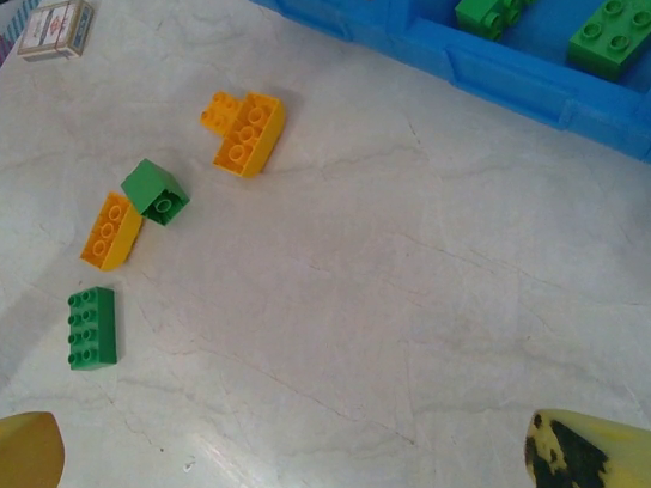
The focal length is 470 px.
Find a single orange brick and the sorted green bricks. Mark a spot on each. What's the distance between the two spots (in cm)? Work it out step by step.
Single orange brick: at (111, 230), depth ≈ 40.1 cm
Sorted green bricks: at (614, 24), depth ≈ 25.8 cm
Difference across the image ≈ 34.7 cm
Depth difference = 40.1 - 25.8 = 14.3 cm
Total distance = √(difference across the image² + depth difference²) = √(34.7² + 14.3²) = 37.5 cm
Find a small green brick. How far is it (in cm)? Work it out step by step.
Location: (157, 191)
Edges: (133, 171), (177, 215)
Span in pixels = √((177 - 133)² + (215 - 171)²) = 62 px
Actual span ≈ 4.9 cm
Depth = focal length × actual span / span in pixels = 470 × 4.9 / 62 = 37.1 cm
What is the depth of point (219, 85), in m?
0.408
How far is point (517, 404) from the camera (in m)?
0.254
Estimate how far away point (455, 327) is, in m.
0.278
